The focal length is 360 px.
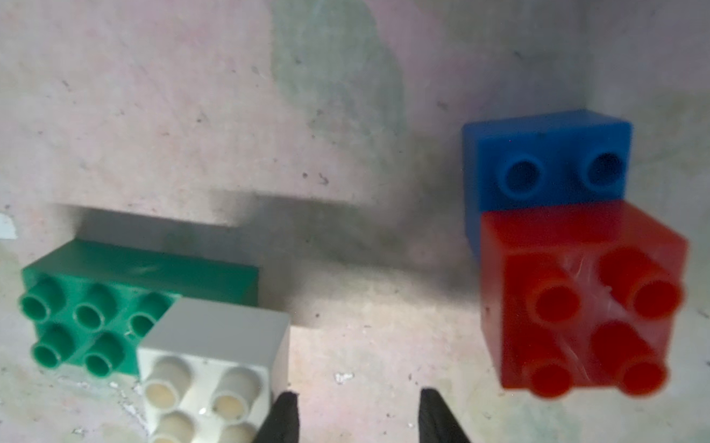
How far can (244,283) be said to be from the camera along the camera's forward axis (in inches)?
4.41

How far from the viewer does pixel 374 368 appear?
0.429ft

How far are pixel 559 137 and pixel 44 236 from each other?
0.158m

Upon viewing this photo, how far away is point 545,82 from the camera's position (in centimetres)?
9.1

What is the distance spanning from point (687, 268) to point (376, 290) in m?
0.090

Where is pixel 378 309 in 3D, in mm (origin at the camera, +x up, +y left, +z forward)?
(-26, -8, 121)

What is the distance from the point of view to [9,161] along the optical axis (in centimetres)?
11.3

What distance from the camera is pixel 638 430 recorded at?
0.430 feet

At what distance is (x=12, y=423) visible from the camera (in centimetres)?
16.0

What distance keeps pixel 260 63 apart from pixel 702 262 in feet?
0.442

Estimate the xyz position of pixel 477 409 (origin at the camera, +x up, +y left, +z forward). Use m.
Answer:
(-0.061, -0.043, 0.134)

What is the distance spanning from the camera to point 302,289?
0.121 meters

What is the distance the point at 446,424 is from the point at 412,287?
0.041 meters

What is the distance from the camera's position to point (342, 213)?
0.360 ft

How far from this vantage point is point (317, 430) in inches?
5.70

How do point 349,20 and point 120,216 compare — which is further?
point 120,216

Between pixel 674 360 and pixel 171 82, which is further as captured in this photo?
pixel 674 360

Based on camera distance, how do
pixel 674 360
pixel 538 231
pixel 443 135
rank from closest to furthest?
pixel 538 231 → pixel 443 135 → pixel 674 360

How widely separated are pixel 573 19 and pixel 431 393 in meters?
0.092

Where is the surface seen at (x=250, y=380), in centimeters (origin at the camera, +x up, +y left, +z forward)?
(-3.4, 2.4, 8.6)

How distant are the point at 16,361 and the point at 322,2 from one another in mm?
174

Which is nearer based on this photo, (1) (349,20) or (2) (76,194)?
(1) (349,20)

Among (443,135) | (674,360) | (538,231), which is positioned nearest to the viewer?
(538,231)
